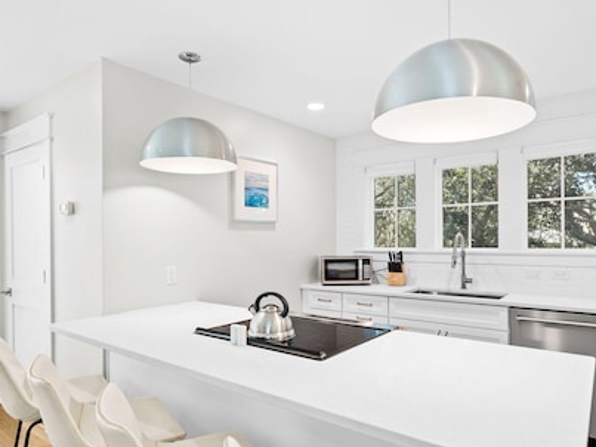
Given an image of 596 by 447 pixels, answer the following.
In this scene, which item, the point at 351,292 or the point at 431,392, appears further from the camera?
the point at 351,292

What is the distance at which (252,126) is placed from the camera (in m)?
3.76

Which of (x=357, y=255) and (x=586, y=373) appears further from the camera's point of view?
(x=357, y=255)

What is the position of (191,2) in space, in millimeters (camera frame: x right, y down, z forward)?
(-489, -1014, 2114)

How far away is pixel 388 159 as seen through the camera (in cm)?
442

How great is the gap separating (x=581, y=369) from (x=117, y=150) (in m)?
2.63

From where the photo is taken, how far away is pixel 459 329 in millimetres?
3244

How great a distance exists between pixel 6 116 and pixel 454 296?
3.94m

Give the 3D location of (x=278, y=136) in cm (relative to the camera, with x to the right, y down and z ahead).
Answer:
(-17, -77, 403)

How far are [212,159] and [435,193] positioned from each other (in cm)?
258

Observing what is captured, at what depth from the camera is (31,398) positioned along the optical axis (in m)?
1.86

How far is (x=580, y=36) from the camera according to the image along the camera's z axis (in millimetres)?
2438

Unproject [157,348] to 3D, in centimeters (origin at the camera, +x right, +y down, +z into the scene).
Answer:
(-58, 52, 182)

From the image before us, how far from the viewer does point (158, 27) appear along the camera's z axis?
235 cm

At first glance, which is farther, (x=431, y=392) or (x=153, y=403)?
(x=153, y=403)

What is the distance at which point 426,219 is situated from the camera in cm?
417

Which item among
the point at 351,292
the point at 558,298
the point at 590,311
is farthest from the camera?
the point at 351,292

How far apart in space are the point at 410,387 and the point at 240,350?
0.74 metres

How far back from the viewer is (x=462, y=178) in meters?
4.03

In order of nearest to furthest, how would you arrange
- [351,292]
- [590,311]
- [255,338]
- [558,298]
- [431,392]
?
[431,392], [255,338], [590,311], [558,298], [351,292]

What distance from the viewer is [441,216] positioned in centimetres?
414

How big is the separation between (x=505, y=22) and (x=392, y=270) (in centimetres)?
240

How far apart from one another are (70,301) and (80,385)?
0.87 meters
